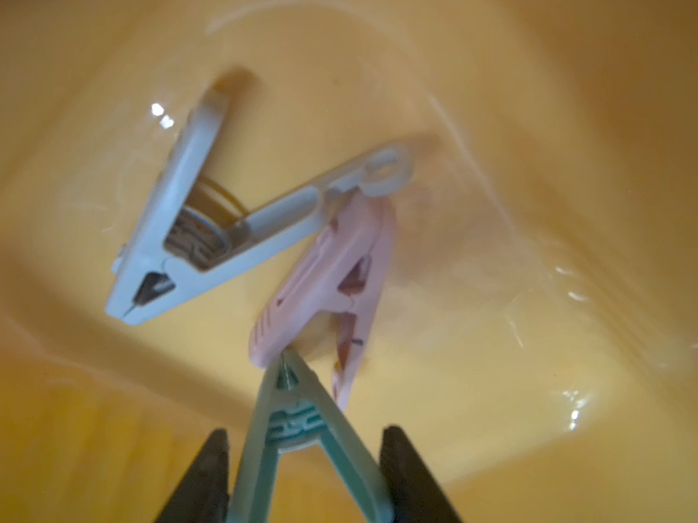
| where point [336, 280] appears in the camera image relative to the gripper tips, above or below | above |
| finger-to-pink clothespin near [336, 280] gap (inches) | 1.5 |
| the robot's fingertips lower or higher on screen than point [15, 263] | lower |
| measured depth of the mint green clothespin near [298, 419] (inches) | 3.8 |
